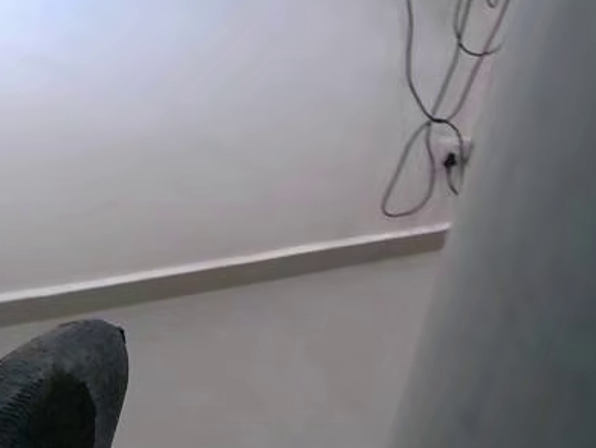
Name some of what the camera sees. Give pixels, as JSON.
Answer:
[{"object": "leg", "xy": [579, 303]}]

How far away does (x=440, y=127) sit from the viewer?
1459 millimetres

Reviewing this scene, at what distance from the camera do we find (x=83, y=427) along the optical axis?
79 millimetres

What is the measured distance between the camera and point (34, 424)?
0.070 metres

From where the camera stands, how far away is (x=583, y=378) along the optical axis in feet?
0.216
